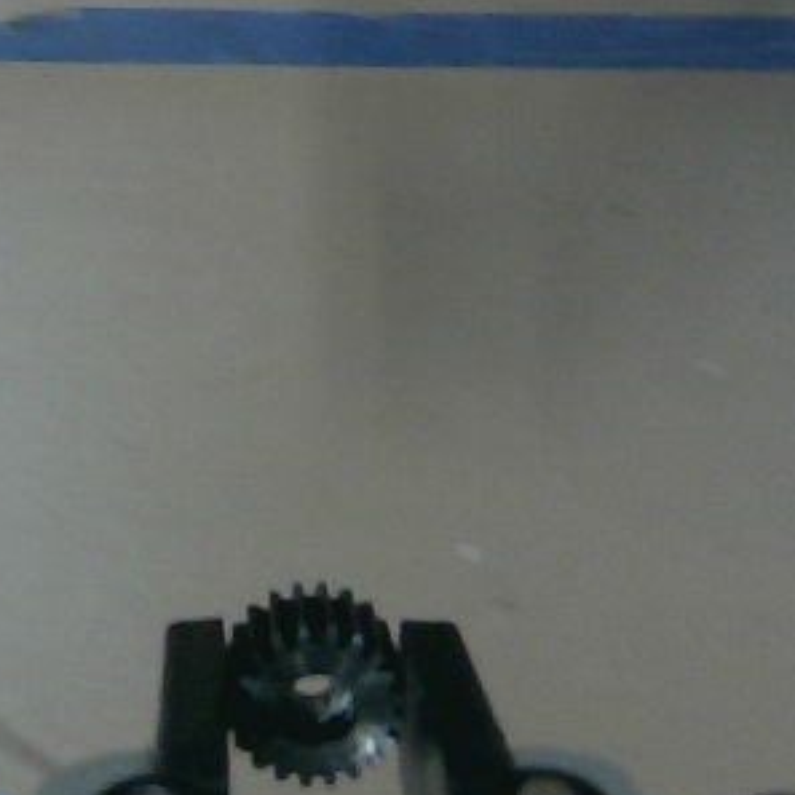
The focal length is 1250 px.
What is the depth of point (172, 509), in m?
0.23
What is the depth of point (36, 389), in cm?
22.4
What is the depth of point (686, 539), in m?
0.23
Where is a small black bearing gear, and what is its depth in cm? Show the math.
Position in the image: (311, 686)
Edge pixels: (231, 683), (400, 683)
Size in the image = 400 - 231 = 169 px
Actual size: about 1.9 cm
Distance from the camera = focal length * actual size / size in the image = 1250 * 1.9 / 169 = 14.1 cm
